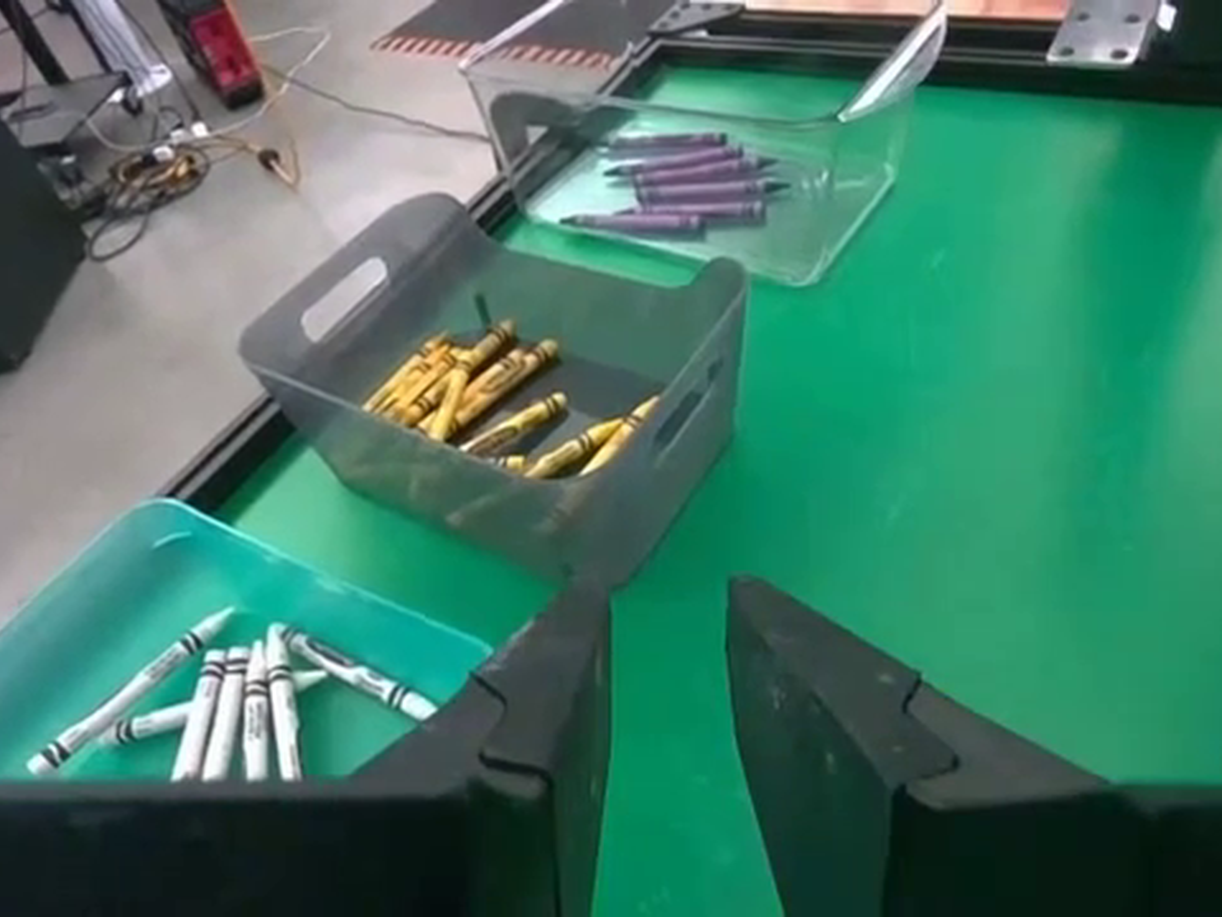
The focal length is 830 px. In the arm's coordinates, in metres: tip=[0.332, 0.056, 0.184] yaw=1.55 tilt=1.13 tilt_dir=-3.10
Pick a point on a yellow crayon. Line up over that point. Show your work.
Yellow crayon: at (546, 408)
Spot straight below the gripper: below the image
Offset right in the image ≈ -0.059 m
Offset up in the image ≈ 0.238 m
Image right, in the arm's axes = (cos(yaw), sin(yaw)) = (cos(1.55), sin(1.55)) = (0.021, 1.000)
Image up, in the arm's axes = (-sin(yaw), cos(yaw)) = (-1.000, 0.021)
Move = offset right · image right + offset up · image up = -0.059 · (0.021, 1.000) + 0.238 · (-1.000, 0.021) = (-0.239, -0.054) m
Goal = tip + move = (0.332, 0.056) + (-0.239, -0.054) = (0.093, 0.002) m
Distance to move = √((-0.239)² + (-0.054)²) = 0.245 m
Lined up to begin with (within 0.02 m)? 0.245 ≥ 0.02, so no
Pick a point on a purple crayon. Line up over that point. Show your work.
Purple crayon: at (749, 189)
Spot straight below the gripper: below the image
Offset right in the image ≈ 0.054 m
Offset up in the image ≈ 0.346 m
Image right, in the arm's axes = (cos(yaw), sin(yaw)) = (cos(1.55), sin(1.55)) = (0.021, 1.000)
Image up, in the arm's axes = (-sin(yaw), cos(yaw)) = (-1.000, 0.021)
Move = offset right · image right + offset up · image up = 0.054 · (0.021, 1.000) + 0.346 · (-1.000, 0.021) = (-0.345, 0.061) m
Goal = tip + move = (0.332, 0.056) + (-0.345, 0.061) = (-0.013, 0.117) m
Distance to move = √((-0.345)² + 0.061²) = 0.350 m
Lined up to begin with (within 0.02 m)? 0.350 ≥ 0.02, so no
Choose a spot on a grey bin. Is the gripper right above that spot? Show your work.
Grey bin: at (647, 334)
Spot straight below the gripper: below the image
Offset right in the image ≈ -0.006 m
Offset up in the image ≈ 0.260 m
Image right, in the arm's axes = (cos(yaw), sin(yaw)) = (cos(1.55), sin(1.55)) = (0.021, 1.000)
Image up, in the arm's axes = (-sin(yaw), cos(yaw)) = (-1.000, 0.021)
Move = offset right · image right + offset up · image up = -0.006 · (0.021, 1.000) + 0.260 · (-1.000, 0.021) = (-0.260, -0.001) m
Goal = tip + move = (0.332, 0.056) + (-0.260, -0.001) = (0.072, 0.055) m
Distance to move = √((-0.260)² + (-0.001)²) = 0.260 m
Lined up (within 0.02 m)? 0.260 ≥ 0.02, so no
